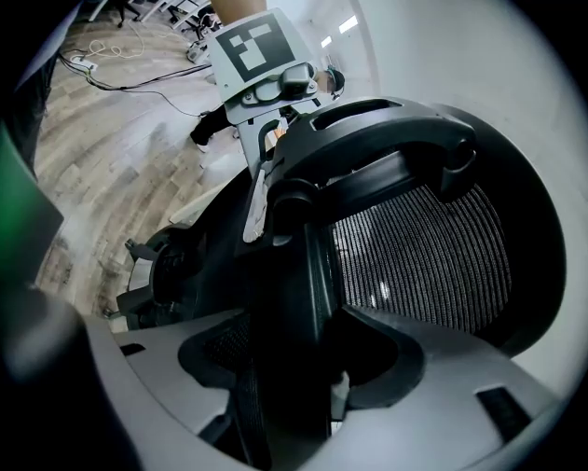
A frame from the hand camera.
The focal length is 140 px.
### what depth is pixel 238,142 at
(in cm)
230.2

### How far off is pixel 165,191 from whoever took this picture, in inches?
38.0

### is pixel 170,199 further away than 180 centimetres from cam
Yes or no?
no

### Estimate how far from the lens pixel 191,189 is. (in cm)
123.7

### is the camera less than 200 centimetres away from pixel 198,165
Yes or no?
yes

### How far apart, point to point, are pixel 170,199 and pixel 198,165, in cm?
60.4

